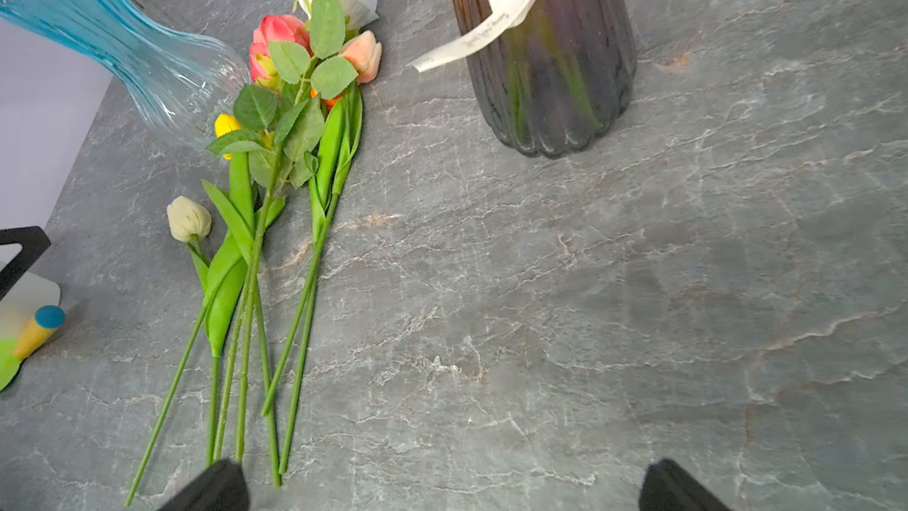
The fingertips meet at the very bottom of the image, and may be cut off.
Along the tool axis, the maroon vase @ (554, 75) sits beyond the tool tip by 18.0 centimetres.
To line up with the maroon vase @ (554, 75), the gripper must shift right.
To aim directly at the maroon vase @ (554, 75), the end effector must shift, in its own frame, up.
